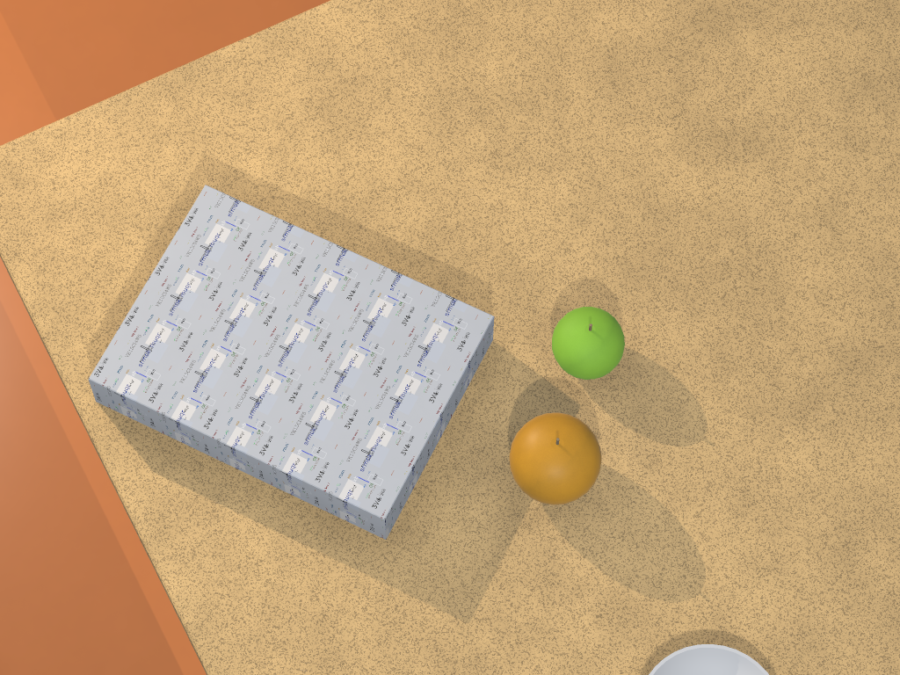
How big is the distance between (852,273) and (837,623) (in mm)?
332

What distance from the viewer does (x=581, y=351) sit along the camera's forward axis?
84.27 inches

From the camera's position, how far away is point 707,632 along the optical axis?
209.6cm

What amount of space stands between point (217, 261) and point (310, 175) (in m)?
0.148

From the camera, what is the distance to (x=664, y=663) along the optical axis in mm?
2062

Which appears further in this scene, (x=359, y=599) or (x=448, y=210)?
(x=448, y=210)

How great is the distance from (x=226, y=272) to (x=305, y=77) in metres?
0.242

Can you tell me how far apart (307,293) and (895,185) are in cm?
55.7

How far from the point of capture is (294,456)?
2.100 m

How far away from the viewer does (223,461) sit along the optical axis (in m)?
2.152

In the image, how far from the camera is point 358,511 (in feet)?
6.864

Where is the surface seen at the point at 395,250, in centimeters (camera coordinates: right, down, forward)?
(-5.0, -8.0, 223.8)

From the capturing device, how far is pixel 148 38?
3068mm

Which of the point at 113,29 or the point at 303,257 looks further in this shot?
the point at 113,29

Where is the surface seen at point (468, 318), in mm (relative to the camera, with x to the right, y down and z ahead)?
(17, -17, 2153)

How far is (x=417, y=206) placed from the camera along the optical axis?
7.402ft
